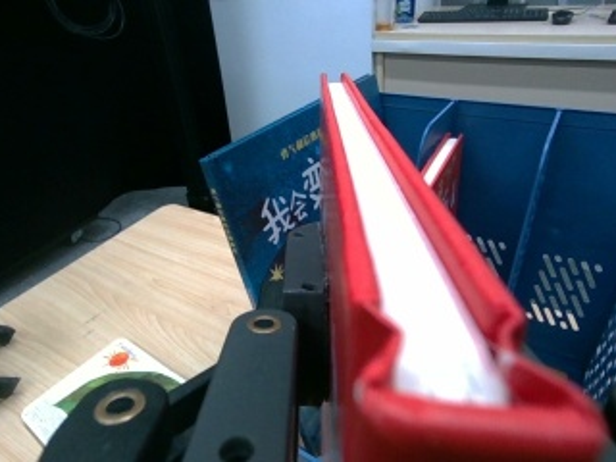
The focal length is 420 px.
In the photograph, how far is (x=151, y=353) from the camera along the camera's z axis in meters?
0.51

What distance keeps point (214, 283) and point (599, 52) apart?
1234 mm

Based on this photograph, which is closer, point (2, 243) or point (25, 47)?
point (25, 47)

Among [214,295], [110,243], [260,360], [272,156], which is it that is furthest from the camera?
[110,243]

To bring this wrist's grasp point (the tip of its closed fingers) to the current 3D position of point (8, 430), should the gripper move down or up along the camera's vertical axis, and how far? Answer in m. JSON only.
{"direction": "down", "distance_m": 0.204}

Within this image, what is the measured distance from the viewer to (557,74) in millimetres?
1243

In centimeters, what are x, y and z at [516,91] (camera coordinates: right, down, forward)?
(66.9, -44.7, 132.7)

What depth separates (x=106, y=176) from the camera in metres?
1.80

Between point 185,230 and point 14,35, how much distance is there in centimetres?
110.6

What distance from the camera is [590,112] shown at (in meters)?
0.32

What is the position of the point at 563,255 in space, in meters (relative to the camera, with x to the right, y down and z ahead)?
(0.236, 0.022, 0.383)

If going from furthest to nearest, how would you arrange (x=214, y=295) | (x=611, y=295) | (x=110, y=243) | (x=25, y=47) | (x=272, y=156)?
(x=25, y=47)
(x=110, y=243)
(x=214, y=295)
(x=611, y=295)
(x=272, y=156)

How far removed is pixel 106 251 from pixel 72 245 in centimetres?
134.8

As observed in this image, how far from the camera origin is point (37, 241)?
1.63m

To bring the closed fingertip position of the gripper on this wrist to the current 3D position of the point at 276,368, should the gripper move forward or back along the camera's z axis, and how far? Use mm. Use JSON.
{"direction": "back", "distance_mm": 46}

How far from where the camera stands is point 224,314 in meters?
0.56

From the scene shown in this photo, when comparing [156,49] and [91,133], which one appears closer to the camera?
[156,49]

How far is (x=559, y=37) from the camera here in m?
1.22

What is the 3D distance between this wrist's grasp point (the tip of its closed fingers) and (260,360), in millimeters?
50

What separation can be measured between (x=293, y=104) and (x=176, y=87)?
1.580 ft

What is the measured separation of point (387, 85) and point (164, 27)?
32.79 inches

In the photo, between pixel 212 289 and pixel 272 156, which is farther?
pixel 212 289

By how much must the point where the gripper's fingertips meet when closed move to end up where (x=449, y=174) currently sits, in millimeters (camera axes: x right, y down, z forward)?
(108, -54, 233)

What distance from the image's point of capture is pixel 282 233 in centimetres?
30.7

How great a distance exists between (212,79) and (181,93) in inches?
5.44

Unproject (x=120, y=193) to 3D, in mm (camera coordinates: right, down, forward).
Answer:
(-845, -169, 1882)

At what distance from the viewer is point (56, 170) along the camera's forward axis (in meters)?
1.60
